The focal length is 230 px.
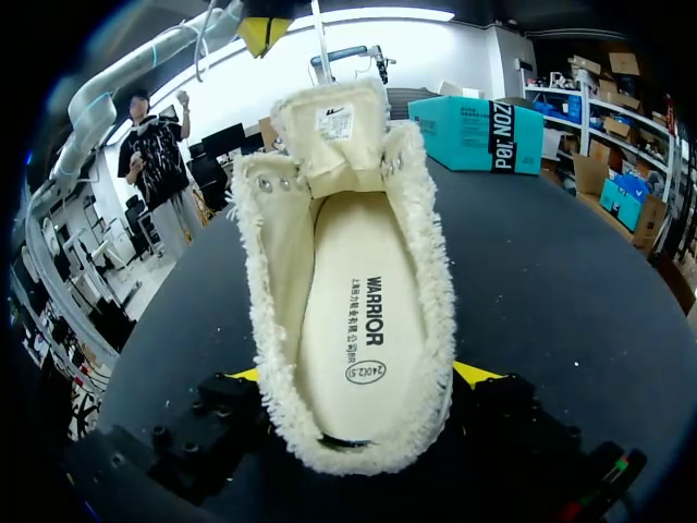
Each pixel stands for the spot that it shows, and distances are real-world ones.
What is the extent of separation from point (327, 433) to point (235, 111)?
3351mm

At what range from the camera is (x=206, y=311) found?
0.555 ft

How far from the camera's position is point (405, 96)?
2.212 metres

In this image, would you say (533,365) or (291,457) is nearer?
(291,457)

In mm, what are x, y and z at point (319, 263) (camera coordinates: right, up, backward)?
(-28, 9, -142)

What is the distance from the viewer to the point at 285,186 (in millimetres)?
122

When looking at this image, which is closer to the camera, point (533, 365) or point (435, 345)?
point (435, 345)

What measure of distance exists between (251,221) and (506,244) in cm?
20.5

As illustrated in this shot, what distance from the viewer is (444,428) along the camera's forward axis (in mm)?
80

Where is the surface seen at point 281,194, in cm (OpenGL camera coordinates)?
(-4.6, 4.7, -11.7)

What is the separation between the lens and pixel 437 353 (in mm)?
66

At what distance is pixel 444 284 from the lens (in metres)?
0.073

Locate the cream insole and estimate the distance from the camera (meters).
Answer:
(359,327), 0.109 meters

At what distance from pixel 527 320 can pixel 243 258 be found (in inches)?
10.46

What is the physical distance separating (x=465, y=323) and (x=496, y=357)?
0.030m

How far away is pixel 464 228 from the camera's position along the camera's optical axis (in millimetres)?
211

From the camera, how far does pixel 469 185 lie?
30.6 cm

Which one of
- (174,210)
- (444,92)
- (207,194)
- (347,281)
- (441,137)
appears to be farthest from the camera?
(444,92)
